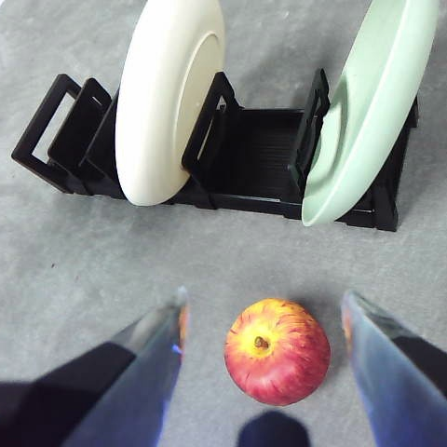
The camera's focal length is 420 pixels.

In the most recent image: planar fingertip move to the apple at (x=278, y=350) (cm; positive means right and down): (+0.7, +10.5)
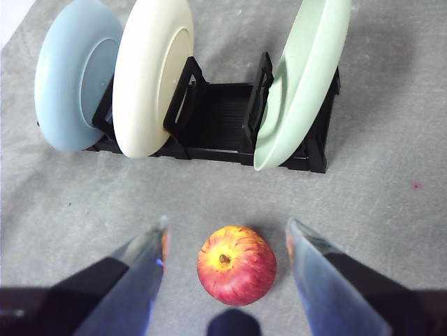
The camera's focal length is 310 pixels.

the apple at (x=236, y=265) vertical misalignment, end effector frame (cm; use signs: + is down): +10.7
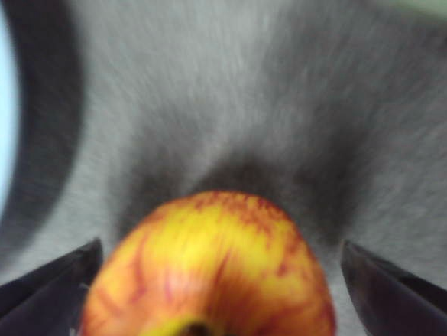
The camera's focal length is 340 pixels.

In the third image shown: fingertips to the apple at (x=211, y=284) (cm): 5.8
